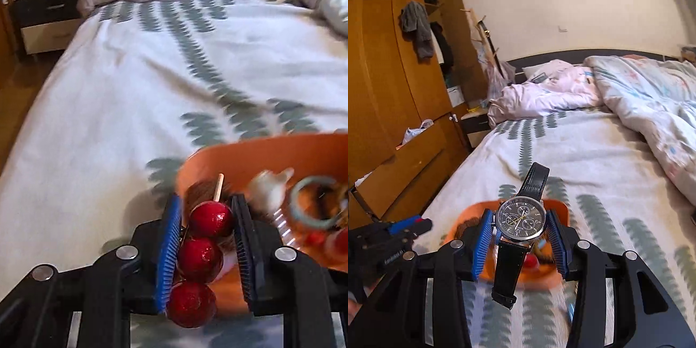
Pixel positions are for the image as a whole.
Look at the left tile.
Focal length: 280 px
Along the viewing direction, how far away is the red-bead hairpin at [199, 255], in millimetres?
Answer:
about 100 millimetres
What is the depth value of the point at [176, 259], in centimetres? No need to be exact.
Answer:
about 10 centimetres
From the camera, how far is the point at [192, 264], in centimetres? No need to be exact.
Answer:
about 10 centimetres
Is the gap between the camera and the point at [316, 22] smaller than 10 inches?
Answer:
no
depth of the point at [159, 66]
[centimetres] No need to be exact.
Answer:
about 44 centimetres
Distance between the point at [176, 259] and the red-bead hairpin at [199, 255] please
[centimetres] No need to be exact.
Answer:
about 1 centimetre
